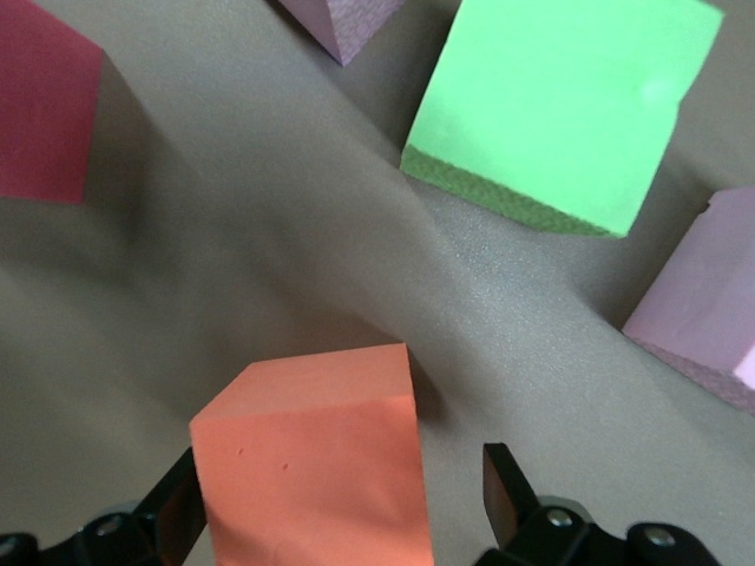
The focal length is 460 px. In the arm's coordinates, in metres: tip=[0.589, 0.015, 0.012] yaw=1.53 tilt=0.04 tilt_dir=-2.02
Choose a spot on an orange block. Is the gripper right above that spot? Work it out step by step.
Orange block: pixel (308, 456)
Spot straight below the gripper: (350, 451)
Offset right in the picture ≈ -0.007 m
Offset up in the picture ≈ 0.020 m
Picture right, in the arm's axes = (cos(yaw), sin(yaw)) = (cos(1.53), sin(1.53)) = (0.041, 0.999)
Picture up, in the arm's axes = (-sin(yaw), cos(yaw)) = (-0.999, 0.041)
Move = offset right * picture right + offset up * picture up = -0.007 * (0.041, 0.999) + 0.020 * (-0.999, 0.041) = (-0.020, -0.006) m
New position = tip + move = (0.589, 0.015) + (-0.020, -0.006) = (0.569, 0.009) m
Distance to move = sqrt((-0.020)^2 + (-0.006)^2) = 0.021 m
Lined up (within 0.02 m)? 0.021 >= 0.02, so no
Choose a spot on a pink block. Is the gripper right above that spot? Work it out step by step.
Pink block: pixel (51, 64)
Spot straight below the gripper: (350, 451)
Offset right in the picture ≈ -0.096 m
Offset up in the picture ≈ 0.134 m
Picture right, in the arm's axes = (cos(yaw), sin(yaw)) = (cos(1.53), sin(1.53)) = (0.041, 0.999)
Picture up, in the arm's axes = (-sin(yaw), cos(yaw)) = (-0.999, 0.041)
Move = offset right * picture right + offset up * picture up = -0.096 * (0.041, 0.999) + 0.134 * (-0.999, 0.041) = (-0.138, -0.090) m
New position = tip + move = (0.589, 0.015) + (-0.138, -0.090) = (0.451, -0.075) m
Distance to move = sqrt((-0.138)^2 + (-0.090)^2) = 0.165 m
Lined up (within 0.02 m)? 0.165 >= 0.02, so no
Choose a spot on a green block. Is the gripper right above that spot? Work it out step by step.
Green block: pixel (546, 120)
Spot straight below the gripper: (350, 451)
Offset right in the picture ≈ 0.052 m
Offset up in the picture ≈ 0.103 m
Picture right, in the arm's axes = (cos(yaw), sin(yaw)) = (cos(1.53), sin(1.53)) = (0.041, 0.999)
Picture up, in the arm's axes = (-sin(yaw), cos(yaw)) = (-0.999, 0.041)
Move = offset right * picture right + offset up * picture up = 0.052 * (0.041, 0.999) + 0.103 * (-0.999, 0.041) = (-0.101, 0.056) m
New position = tip + move = (0.589, 0.015) + (-0.101, 0.056) = (0.488, 0.071) m
Distance to move = sqrt((-0.101)^2 + 0.056^2) = 0.115 m
Lined up (within 0.02 m)? 0.115 >= 0.02, so no
